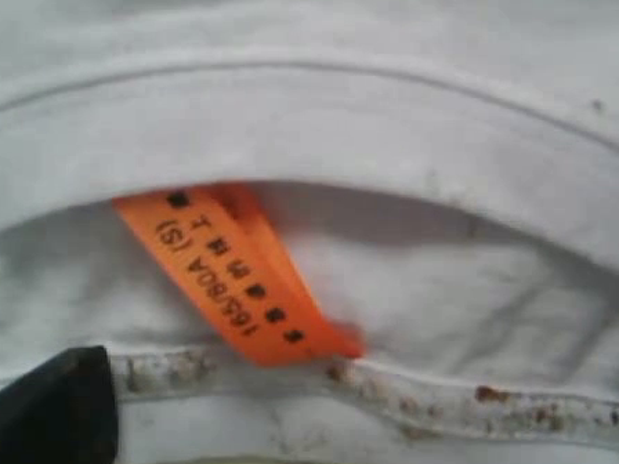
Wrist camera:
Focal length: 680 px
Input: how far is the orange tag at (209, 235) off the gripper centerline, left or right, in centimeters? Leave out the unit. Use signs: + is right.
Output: -2.7
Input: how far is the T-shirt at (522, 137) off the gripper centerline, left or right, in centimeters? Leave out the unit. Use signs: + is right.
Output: +2.1
